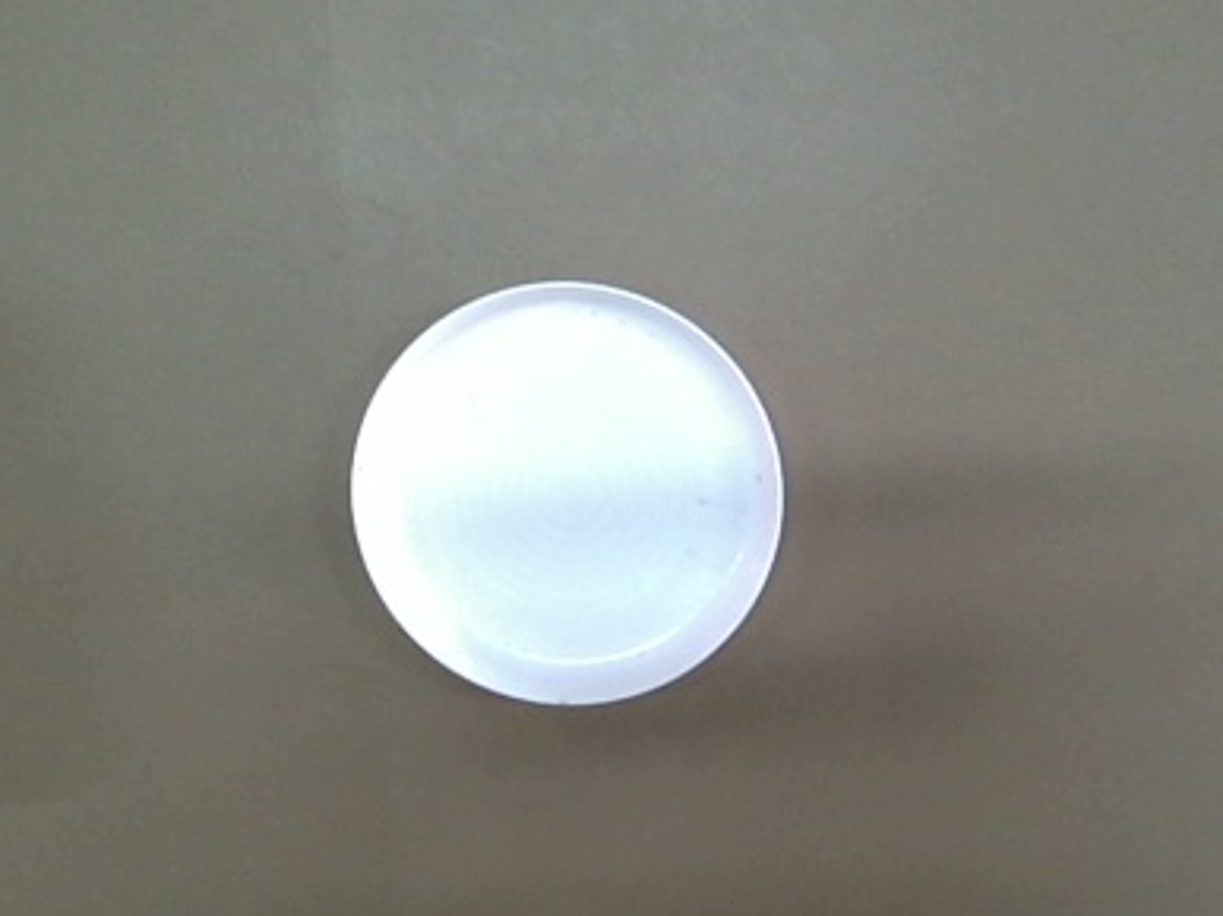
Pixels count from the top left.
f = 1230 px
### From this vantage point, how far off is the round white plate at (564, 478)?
54.1 cm

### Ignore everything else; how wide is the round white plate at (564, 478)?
18.6 cm

